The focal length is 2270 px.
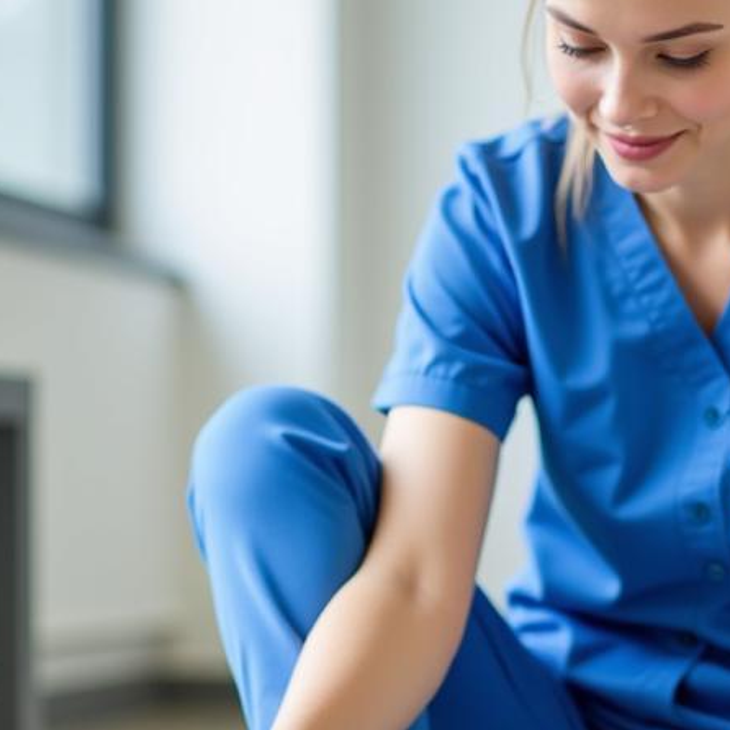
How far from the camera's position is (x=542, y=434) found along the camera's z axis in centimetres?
157

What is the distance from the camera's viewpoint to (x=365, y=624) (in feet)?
4.42

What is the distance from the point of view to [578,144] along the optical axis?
1558 millimetres

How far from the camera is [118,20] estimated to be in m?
4.68

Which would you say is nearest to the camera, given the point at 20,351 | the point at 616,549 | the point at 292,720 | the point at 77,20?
the point at 292,720

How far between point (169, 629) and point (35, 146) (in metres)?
0.98

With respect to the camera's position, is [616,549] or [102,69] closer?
[616,549]

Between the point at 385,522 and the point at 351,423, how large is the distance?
7cm

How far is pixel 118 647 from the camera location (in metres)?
4.27

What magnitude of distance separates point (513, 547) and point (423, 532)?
311 centimetres

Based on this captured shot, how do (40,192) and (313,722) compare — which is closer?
(313,722)

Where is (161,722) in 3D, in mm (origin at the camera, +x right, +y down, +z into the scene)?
(-376, 660, 4172)

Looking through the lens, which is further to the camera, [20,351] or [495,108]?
[495,108]

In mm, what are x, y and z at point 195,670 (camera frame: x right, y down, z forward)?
(-336, 605, 4483)

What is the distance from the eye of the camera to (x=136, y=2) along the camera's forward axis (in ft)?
15.3

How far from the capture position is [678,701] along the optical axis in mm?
1503

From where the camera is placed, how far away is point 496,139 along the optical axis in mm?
1641

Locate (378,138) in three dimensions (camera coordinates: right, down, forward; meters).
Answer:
(0.03, -0.47, 4.71)

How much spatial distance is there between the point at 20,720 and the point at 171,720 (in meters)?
1.44

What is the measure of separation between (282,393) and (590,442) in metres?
0.22

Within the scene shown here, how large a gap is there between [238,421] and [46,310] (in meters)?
2.47

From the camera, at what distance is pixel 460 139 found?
4.62 meters

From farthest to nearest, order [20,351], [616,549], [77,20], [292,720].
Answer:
[77,20]
[20,351]
[616,549]
[292,720]
